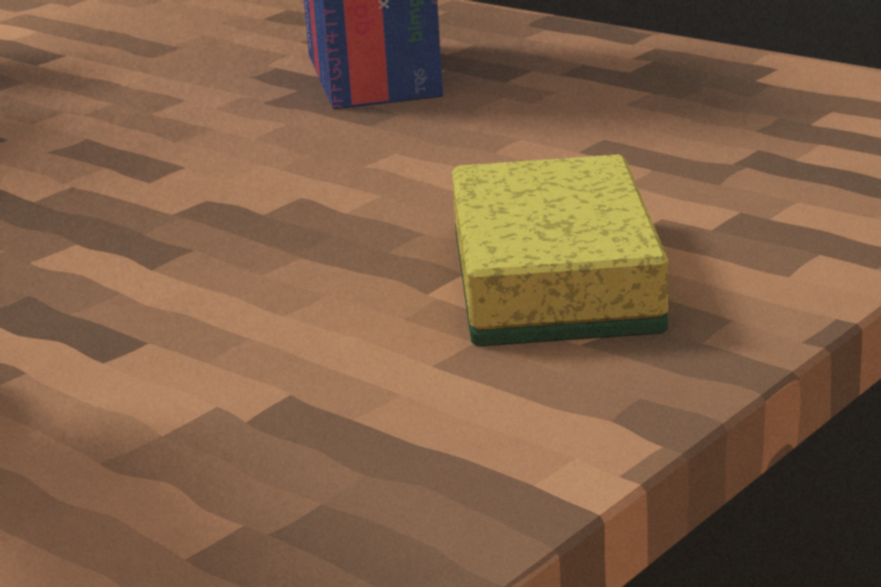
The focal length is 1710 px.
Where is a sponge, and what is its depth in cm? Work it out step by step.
Location: (557, 251)
Edge pixels: (459, 256), (660, 242)
Size in pixels = sqrt((660 - 459)^2 + (256 - 242)^2) = 201 px
Real size: about 7.0 cm
Distance = focal length * real size / size in pixels = 1710 * 7.0 / 201 = 59.6 cm
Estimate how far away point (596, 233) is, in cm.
60.6
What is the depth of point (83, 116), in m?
0.853
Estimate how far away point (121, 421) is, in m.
0.560
